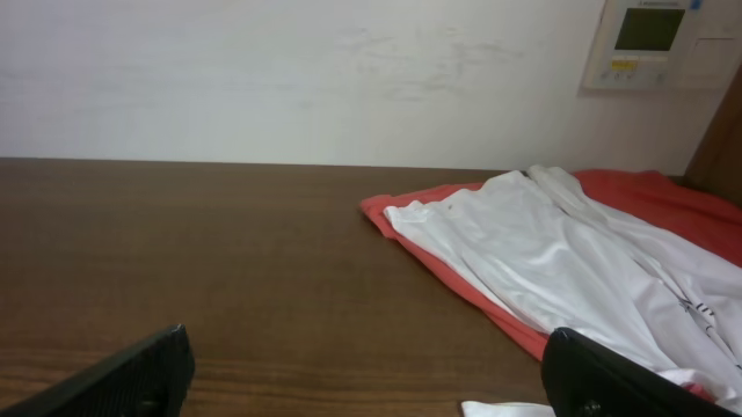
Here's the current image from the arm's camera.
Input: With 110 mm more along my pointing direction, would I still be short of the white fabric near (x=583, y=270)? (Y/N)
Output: Y
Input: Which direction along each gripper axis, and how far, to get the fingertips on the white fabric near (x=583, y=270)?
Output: right: 215 mm / down: 143 mm / forward: 245 mm
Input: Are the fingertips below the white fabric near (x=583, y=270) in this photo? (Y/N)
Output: Y
